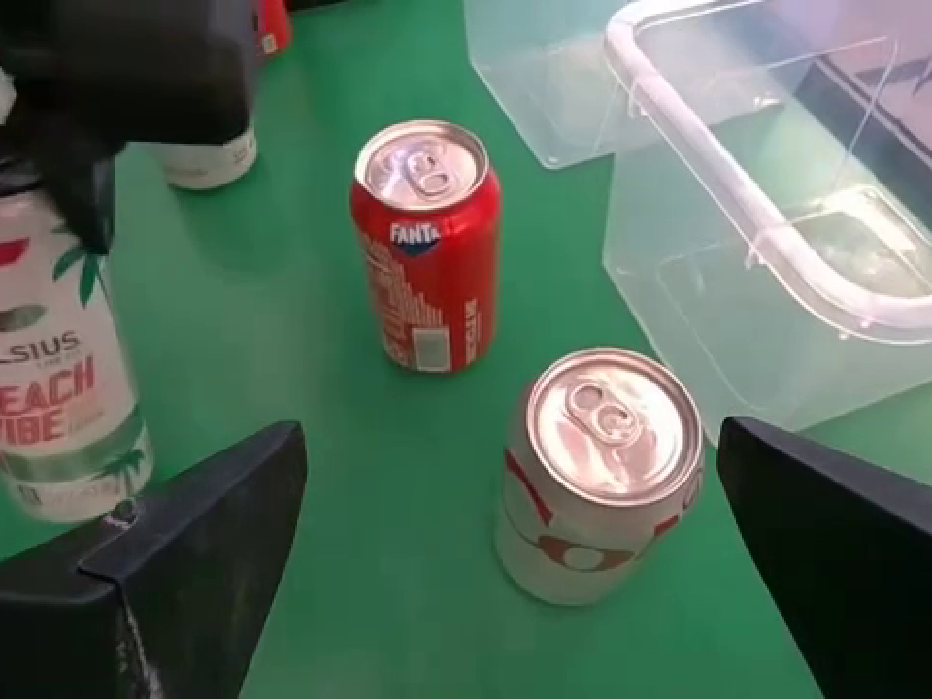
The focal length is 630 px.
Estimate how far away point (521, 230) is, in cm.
40.3
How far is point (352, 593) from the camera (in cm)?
28.6
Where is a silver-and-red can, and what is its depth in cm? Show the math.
Pixel: (599, 476)
Endpoints: (504, 467), (697, 488)
Apparent size = sqrt((697 - 504)^2 + (488 - 467)^2) = 194 px
Real size ≈ 6.1 cm
Distance from the camera = focal length * real size / apparent size = 630 * 6.1 / 194 = 19.8 cm
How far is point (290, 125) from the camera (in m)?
0.460
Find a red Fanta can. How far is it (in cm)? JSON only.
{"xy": [424, 241], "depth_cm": 25.4}
